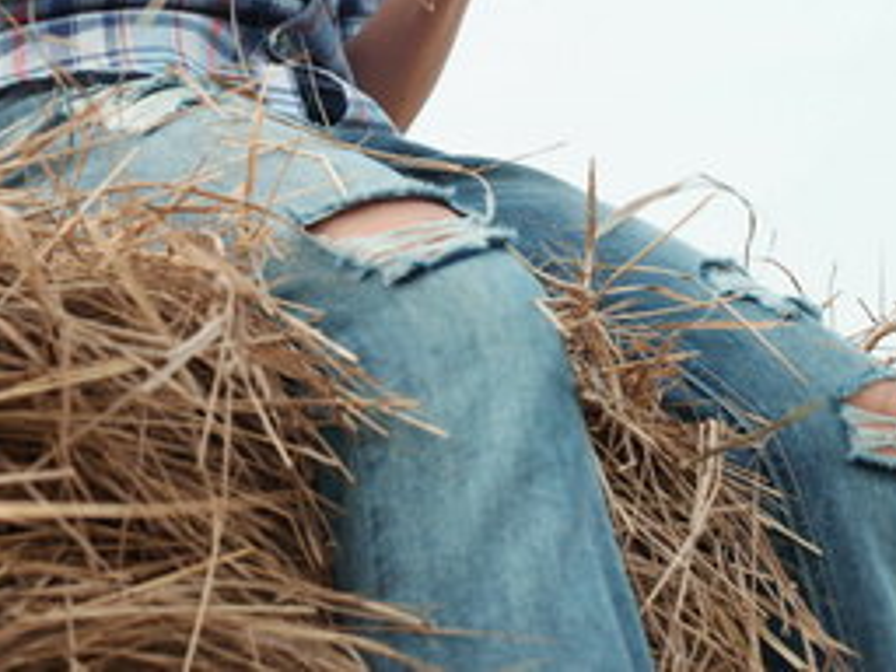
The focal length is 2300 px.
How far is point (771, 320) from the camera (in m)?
1.52
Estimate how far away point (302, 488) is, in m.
1.24
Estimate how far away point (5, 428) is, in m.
1.15
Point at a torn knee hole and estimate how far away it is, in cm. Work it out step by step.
Position in the image: (383, 218)
Opposite edges: (309, 229), (453, 211)
Size in the image = √((453 − 309)² + (229 − 211)²) = 145 px
True size ≈ 8.4 cm
Depth = focal length × true size / size in the image = 2300 × 8.4 / 145 = 133.2 cm
